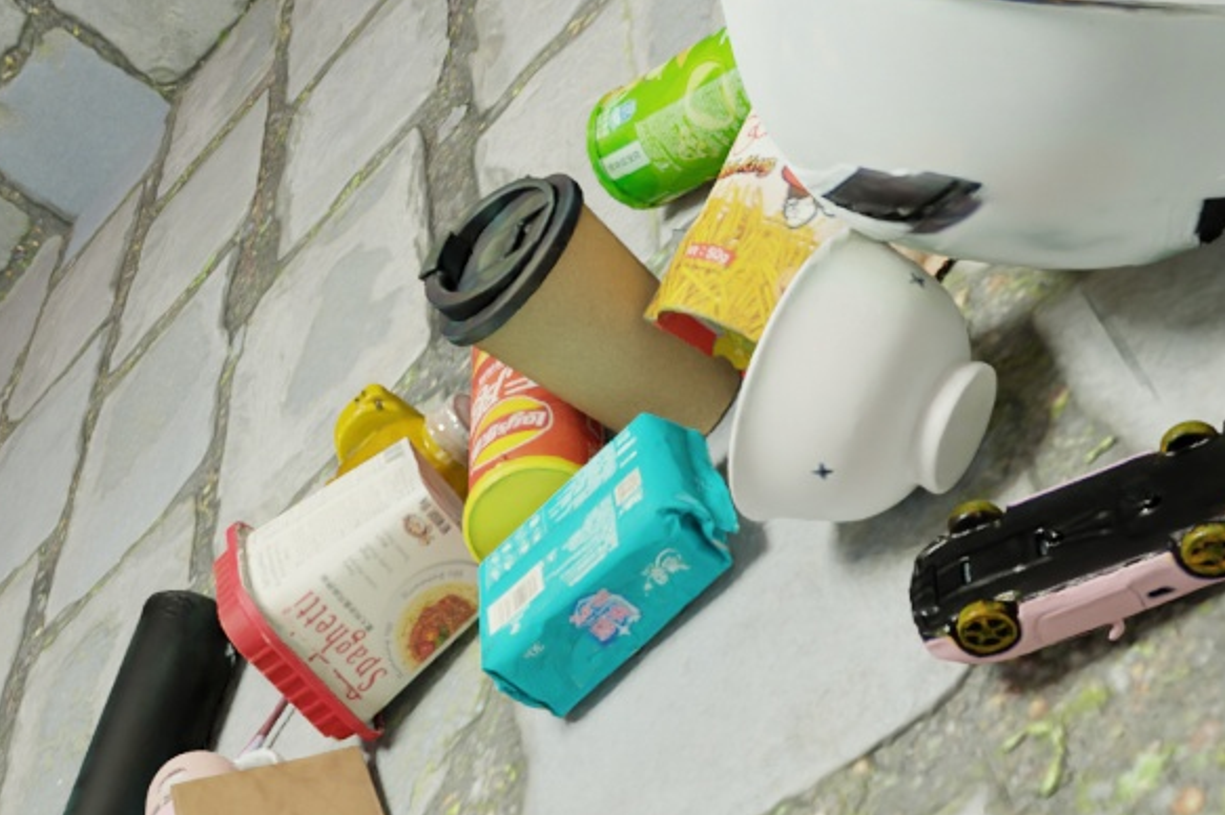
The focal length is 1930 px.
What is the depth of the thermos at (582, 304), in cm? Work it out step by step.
Edges: (496, 190), (706, 434)
Physical size across the view ≈ 15.0 cm
Apparent size = √((706 − 496)² + (434 − 190)²) = 322 px
Distance from the camera = focal length × physical size / apparent size = 1930 × 15.0 / 322 = 89.9 cm
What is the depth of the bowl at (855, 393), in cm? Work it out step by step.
Edges: (855, 231), (855, 522)
Physical size across the view ≈ 10.8 cm
Apparent size = 522 − 231 = 291 px
Distance from the camera = focal length × physical size / apparent size = 1930 × 10.8 / 291 = 71.6 cm
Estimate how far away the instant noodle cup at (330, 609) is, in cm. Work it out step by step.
Edges: (259, 672), (447, 484)
Physical size across the view ≈ 13.8 cm
Apparent size = √((447 − 259)² + (672 − 484)²) = 266 px
Distance from the camera = focal length × physical size / apparent size = 1930 × 13.8 / 266 = 100.1 cm
